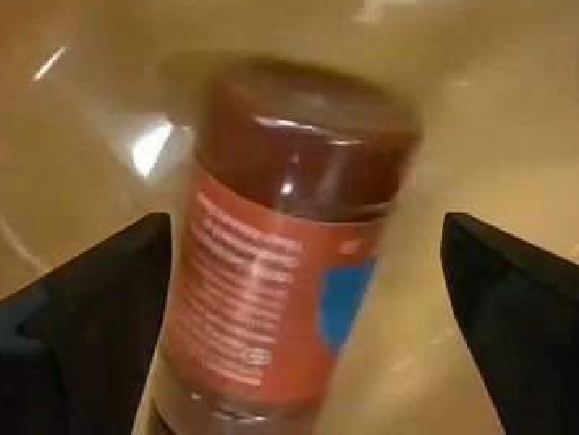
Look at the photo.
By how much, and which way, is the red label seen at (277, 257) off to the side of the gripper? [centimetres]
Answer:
left 0.8 cm
